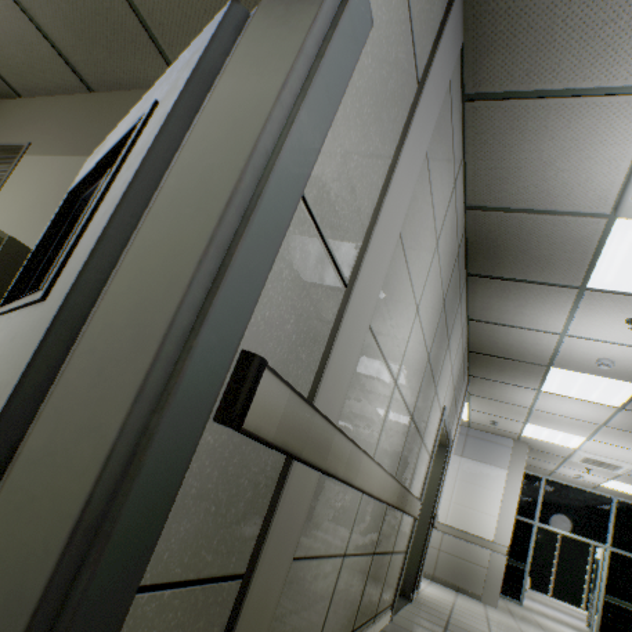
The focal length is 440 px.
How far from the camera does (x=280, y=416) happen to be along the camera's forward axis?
1.20 metres

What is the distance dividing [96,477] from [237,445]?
0.44 meters

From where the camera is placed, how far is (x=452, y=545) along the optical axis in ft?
29.7

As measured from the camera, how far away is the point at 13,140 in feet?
12.9

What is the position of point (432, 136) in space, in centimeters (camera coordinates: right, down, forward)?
(58, -90, 232)

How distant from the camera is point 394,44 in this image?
164cm

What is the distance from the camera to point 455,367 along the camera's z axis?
5248 millimetres

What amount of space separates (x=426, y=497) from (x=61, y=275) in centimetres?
595

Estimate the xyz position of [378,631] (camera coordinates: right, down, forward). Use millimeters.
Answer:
(518, 2663, 3600)

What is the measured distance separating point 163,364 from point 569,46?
2.57 m

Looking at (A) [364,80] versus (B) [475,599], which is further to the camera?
(B) [475,599]

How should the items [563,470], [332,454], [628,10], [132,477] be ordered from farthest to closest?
[563,470] → [628,10] → [332,454] → [132,477]

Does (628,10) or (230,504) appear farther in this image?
(628,10)

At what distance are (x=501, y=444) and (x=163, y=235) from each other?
10.2 meters

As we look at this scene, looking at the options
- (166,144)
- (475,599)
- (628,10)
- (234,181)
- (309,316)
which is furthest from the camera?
(475,599)

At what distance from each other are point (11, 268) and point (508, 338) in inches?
197

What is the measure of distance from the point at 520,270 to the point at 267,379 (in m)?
3.62

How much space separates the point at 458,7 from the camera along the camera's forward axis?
7.32 feet

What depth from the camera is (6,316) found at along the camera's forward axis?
158 centimetres

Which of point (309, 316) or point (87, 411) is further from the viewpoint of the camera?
point (309, 316)

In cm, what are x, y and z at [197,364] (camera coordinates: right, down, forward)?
(-24, 10, 87)

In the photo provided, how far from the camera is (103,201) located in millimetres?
1201

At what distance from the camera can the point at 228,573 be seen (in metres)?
1.19
